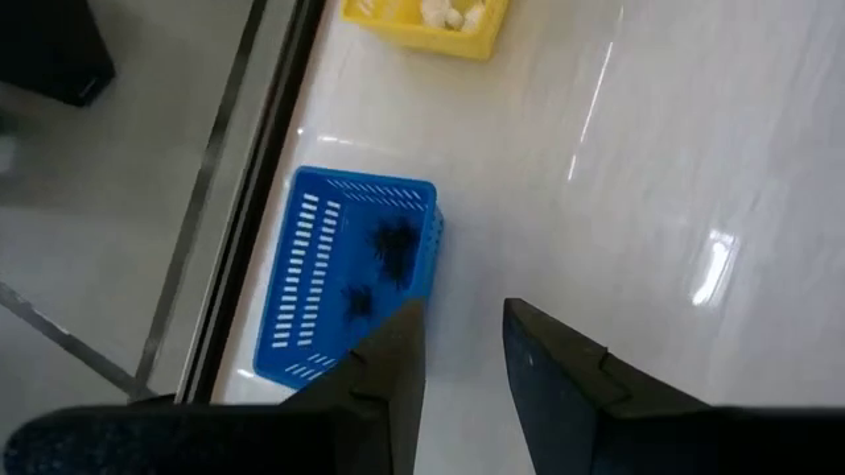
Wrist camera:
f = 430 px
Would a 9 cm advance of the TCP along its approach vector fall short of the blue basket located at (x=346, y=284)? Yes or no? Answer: Yes.
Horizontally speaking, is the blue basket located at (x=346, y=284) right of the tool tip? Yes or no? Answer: No.
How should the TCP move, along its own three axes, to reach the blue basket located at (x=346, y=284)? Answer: Left: 7.5 cm; down: 9.4 cm; forward: 21.4 cm.
